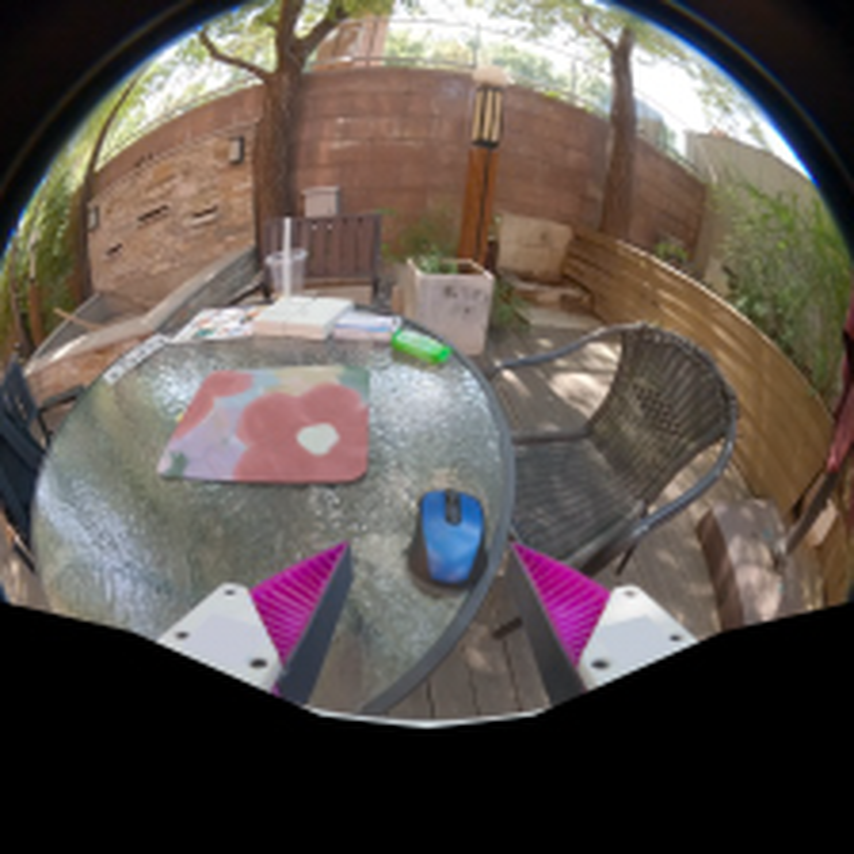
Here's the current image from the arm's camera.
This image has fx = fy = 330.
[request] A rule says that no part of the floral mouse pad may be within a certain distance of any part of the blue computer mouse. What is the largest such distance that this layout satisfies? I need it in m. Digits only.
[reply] 0.076
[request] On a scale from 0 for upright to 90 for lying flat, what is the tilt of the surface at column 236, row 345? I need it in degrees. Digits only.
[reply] 90
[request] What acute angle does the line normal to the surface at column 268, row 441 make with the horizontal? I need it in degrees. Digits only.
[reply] 89
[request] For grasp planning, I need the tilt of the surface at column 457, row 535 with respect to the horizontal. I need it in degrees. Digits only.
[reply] 7
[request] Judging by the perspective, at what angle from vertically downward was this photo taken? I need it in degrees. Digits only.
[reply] 49
